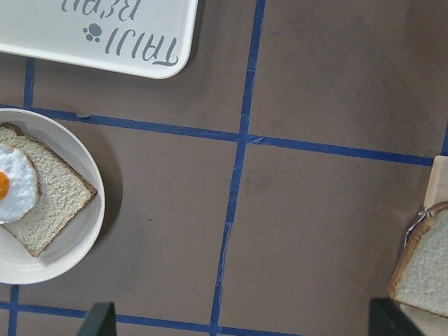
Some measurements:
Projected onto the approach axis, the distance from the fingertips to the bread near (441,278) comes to 0.312 meters.
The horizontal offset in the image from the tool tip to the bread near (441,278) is 0.257 meters right.
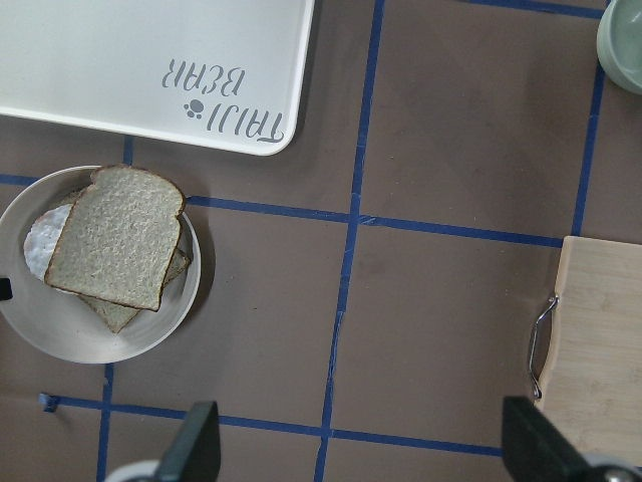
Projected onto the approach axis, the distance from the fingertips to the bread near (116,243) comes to 0.301 meters.
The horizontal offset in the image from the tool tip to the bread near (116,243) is 0.215 meters left.
